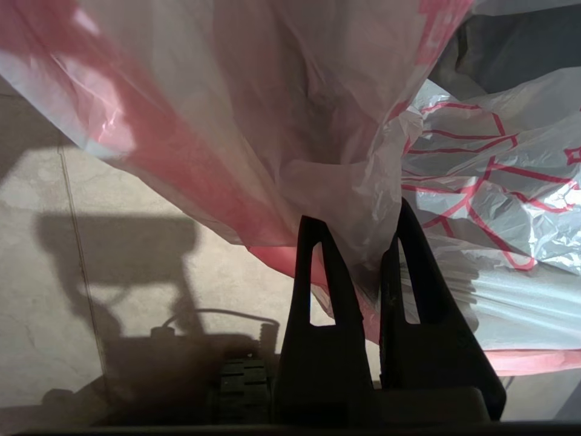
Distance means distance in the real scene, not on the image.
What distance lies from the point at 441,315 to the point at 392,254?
0.023 metres

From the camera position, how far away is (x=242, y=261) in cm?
46.9

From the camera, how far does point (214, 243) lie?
45.5 centimetres

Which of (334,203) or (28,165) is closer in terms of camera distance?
(334,203)

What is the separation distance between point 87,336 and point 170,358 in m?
0.099

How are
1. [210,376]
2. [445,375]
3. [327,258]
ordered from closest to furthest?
[445,375] → [327,258] → [210,376]

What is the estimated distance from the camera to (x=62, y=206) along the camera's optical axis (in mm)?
424

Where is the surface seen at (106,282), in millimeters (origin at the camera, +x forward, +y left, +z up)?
(458, 207, -73)

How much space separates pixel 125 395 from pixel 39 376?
103 mm

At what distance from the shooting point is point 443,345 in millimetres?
81

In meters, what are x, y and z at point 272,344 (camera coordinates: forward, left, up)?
(0.520, 0.024, -0.166)

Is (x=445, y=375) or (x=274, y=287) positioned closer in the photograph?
(x=445, y=375)

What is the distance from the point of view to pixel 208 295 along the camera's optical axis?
1.573ft

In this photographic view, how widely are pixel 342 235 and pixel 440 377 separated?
0.155 feet

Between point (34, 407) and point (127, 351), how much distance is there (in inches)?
5.78

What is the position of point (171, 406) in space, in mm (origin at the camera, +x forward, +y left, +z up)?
(544, 161, -256)

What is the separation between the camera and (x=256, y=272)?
0.477 metres

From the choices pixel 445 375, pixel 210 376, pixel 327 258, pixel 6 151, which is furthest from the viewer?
pixel 210 376

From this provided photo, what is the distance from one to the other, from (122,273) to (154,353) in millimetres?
120

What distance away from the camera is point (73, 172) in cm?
41.0

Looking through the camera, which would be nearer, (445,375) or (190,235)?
(445,375)

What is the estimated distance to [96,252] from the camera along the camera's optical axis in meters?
0.444

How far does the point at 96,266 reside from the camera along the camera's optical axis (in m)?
0.450
